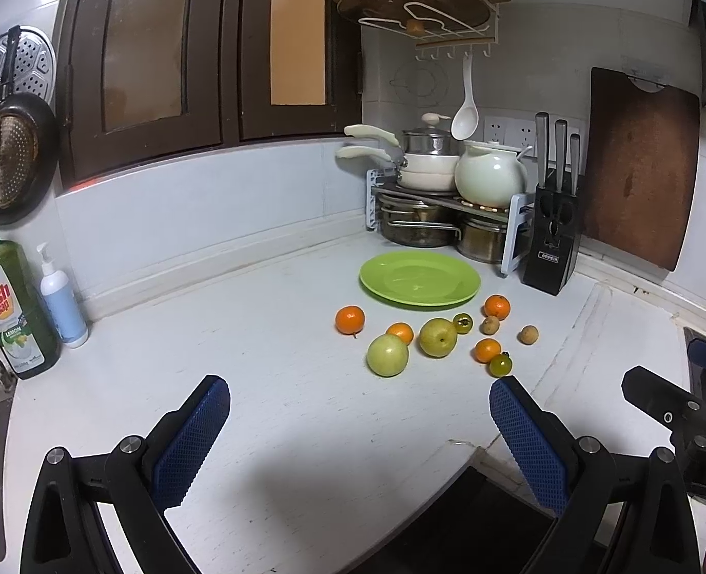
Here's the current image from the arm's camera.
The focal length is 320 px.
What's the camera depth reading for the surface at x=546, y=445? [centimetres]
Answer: roughly 6.5 centimetres
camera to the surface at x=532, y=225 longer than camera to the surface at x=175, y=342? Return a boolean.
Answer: true
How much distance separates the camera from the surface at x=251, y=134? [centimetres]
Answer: roughly 62.7 centimetres
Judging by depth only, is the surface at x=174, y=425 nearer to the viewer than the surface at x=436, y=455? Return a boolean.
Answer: true
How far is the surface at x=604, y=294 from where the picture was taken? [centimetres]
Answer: roughly 51.9 centimetres
